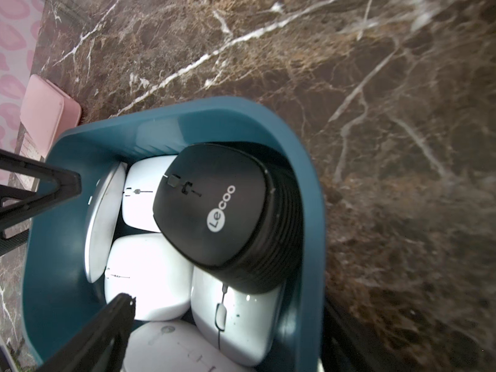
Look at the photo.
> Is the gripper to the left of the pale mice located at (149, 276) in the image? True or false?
false
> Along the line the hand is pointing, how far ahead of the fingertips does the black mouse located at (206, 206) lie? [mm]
Approx. 31 mm.
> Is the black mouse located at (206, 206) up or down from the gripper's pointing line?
The gripper should go up.
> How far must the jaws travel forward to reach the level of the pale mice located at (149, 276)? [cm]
4.3 cm or so.
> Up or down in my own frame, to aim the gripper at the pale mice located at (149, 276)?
It's down.
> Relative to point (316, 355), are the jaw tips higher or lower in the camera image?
In the camera image, the jaw tips appear higher than point (316, 355).
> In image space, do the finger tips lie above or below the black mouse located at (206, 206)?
In the frame, the finger tips are below the black mouse located at (206, 206).
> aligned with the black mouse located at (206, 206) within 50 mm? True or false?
true
